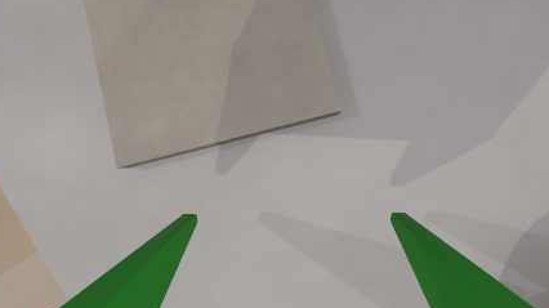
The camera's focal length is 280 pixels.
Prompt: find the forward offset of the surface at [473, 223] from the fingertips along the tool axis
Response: ~0.4 inches

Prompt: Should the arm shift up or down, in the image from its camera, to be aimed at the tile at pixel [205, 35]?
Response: up

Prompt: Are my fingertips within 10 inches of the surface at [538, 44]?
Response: yes

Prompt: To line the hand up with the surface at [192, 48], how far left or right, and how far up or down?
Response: left by 1.9 inches, then up by 2.6 inches

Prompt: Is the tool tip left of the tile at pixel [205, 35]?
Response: no

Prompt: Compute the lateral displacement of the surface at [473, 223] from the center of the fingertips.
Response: right by 3.2 inches

